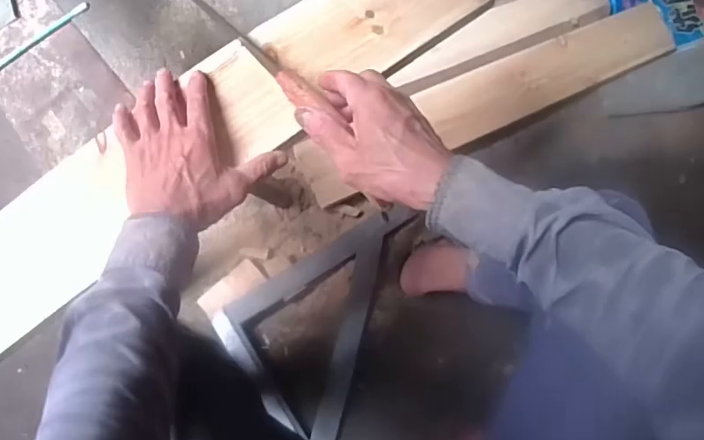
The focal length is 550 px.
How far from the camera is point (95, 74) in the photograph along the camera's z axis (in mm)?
545

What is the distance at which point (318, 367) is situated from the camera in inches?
35.51

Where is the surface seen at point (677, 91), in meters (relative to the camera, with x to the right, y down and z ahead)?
(0.732, -0.278, 1.028)

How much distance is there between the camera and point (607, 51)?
1.056 m

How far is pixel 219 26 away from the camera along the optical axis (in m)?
1.088

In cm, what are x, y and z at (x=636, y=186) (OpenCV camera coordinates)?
(59.0, -6.9, 101.3)

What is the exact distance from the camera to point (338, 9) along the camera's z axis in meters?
0.551

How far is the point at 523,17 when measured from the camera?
1049 millimetres

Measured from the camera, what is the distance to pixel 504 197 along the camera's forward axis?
0.353 meters

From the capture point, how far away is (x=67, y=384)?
276mm

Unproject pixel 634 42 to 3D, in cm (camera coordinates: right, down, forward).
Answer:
(65.3, -39.1, 106.6)

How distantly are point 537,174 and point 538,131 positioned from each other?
0.106m

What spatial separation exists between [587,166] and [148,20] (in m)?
0.978

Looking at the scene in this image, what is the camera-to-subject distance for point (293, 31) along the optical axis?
21.19 inches
